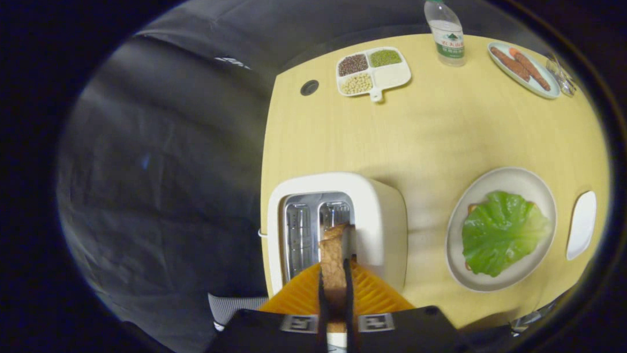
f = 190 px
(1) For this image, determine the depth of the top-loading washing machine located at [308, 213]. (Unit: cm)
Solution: not in view
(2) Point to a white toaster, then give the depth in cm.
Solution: [380, 219], 12.9cm
